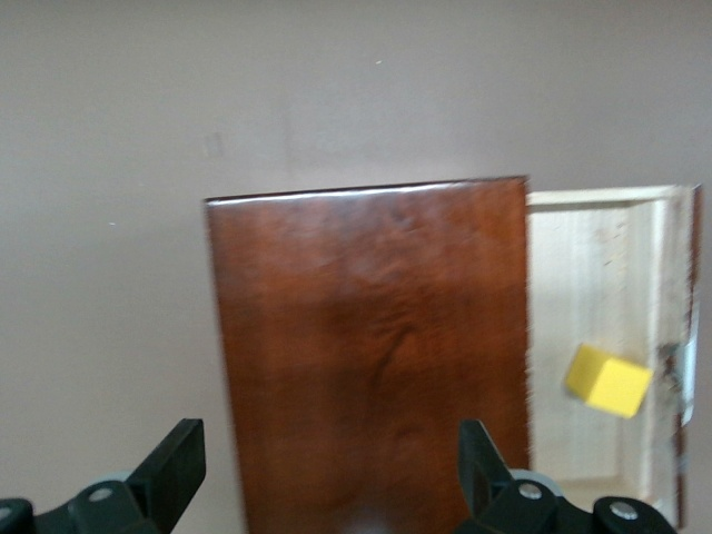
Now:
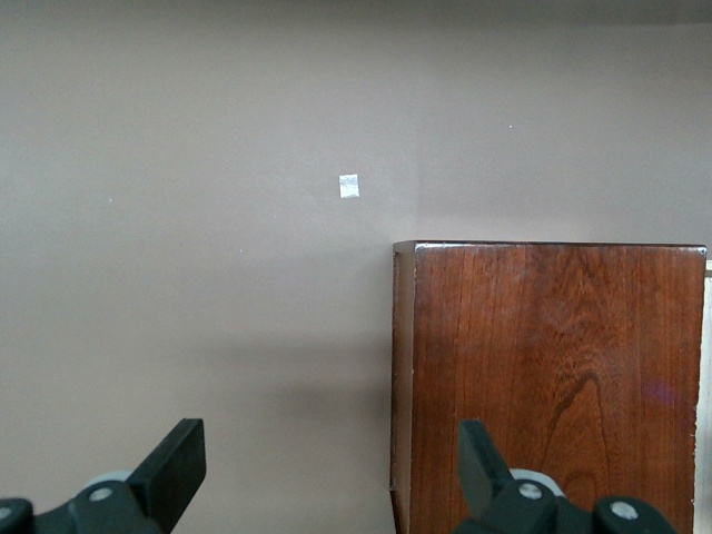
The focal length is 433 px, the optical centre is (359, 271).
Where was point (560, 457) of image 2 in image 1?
[385, 414]
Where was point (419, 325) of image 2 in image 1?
[220, 288]
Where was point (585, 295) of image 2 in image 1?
[396, 242]
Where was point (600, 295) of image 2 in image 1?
[412, 241]
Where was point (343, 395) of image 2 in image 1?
hidden
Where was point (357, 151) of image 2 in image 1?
[217, 107]
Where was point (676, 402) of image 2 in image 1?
[506, 349]
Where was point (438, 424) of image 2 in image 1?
[253, 388]
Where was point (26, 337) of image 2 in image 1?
out of view
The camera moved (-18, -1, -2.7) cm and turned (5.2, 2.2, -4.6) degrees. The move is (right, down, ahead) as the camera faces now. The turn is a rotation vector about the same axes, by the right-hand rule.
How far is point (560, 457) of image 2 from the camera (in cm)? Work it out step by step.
In image 1: (385, 414)
Lens distortion: small
Corrected for the turn = (385, 414) rotated by (-5.2, -2.2, 4.6) degrees = (355, 460)
Shift in x = 355 - 560 = -205 px
Pixels from centre = 355 - 359 = -4 px
Depth = (focal length * move right - pixels from centre * move ahead) / shift = (433 * (-18) - (-4) * (-2.7)) / (-205) = (-7794 - 10.8) / (-205) = -7804.8 / (-205) = 38.1 cm
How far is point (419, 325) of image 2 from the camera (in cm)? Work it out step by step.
In image 1: (220, 288)
Lens distortion: small
Corrected for the turn = (220, 288) rotated by (-5.2, -2.2, 4.6) degrees = (198, 316)
Shift in x = 198 - 419 = -221 px
Pixels from centre = 198 - 359 = -161 px
Depth = (focal length * move right - pixels from centre * move ahead) / shift = (433 * (-18) - (-161) * (-2.7)) / (-221) = (-7794 - 434.7) / (-221) = -8228.7 / (-221) = 37.2 cm
